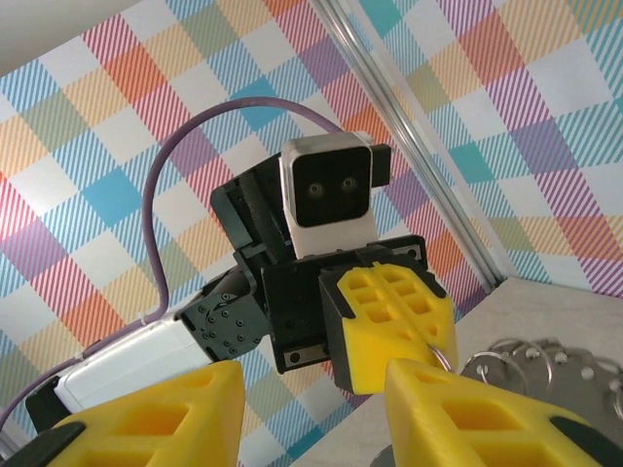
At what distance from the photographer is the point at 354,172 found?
0.191m

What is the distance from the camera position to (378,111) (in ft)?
2.855

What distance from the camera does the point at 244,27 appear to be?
79.4cm

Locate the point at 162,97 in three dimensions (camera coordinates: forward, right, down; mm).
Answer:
(762, -290, -275)

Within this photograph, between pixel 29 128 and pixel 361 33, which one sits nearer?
pixel 29 128

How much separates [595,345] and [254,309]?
0.594 metres

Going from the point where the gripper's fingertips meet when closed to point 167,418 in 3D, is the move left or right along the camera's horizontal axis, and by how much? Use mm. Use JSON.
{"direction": "left", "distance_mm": 28}

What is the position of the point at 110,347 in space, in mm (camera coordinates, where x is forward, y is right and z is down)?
(360, -186, 107)

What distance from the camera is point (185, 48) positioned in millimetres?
768

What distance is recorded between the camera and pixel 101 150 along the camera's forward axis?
2.425 ft

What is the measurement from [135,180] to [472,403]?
0.791 metres

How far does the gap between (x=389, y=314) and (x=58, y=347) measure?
0.789 m

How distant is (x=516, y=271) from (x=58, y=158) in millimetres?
988

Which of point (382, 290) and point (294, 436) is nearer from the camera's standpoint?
point (382, 290)

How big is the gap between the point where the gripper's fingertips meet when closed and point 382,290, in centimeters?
8.7

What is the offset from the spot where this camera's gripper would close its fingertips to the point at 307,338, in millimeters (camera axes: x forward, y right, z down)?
(117, -1, 22)

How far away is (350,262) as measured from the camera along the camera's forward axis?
0.677 feet

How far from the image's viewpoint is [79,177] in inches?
28.80

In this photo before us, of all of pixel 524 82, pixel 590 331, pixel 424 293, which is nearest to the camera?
pixel 424 293

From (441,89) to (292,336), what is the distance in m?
0.658

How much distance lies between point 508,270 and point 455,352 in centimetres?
85.1

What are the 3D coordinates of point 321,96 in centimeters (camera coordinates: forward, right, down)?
(83.8, 3.2, -30.3)

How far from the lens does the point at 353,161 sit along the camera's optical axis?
0.188m

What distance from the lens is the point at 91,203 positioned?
29.04 inches

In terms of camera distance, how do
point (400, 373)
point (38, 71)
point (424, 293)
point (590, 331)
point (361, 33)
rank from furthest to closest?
point (361, 33), point (38, 71), point (590, 331), point (424, 293), point (400, 373)

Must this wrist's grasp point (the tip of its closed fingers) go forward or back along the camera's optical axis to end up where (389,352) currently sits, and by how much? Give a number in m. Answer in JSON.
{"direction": "forward", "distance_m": 0.054}

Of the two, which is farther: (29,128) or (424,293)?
(29,128)
